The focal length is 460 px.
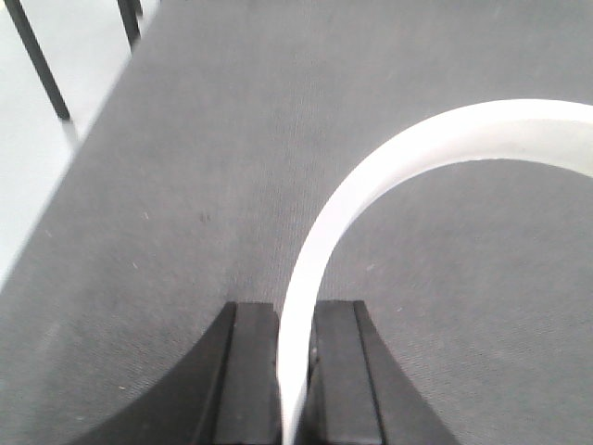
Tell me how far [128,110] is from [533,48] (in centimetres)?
47.7

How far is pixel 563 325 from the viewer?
1.026 feet

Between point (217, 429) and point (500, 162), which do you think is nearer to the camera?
point (217, 429)

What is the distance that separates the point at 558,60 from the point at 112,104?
507mm

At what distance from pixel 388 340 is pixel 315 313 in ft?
0.737

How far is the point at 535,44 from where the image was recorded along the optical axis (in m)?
0.564

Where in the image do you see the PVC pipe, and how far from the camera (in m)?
[435, 138], 0.117 m

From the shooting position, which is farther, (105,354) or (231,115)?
(231,115)

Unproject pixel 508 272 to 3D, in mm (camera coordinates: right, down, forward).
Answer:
(164, 53, 340)

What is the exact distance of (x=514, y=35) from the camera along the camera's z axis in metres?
0.577

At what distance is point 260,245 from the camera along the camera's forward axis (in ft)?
1.167

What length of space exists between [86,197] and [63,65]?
6.485 feet

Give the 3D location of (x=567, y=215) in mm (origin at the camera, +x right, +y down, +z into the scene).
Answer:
(231, 12, 380)

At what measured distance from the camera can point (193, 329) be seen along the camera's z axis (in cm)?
30.9

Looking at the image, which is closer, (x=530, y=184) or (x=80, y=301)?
(x=80, y=301)

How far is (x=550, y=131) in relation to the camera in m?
0.116

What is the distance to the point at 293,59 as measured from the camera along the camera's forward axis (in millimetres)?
535

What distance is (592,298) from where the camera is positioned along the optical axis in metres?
0.327
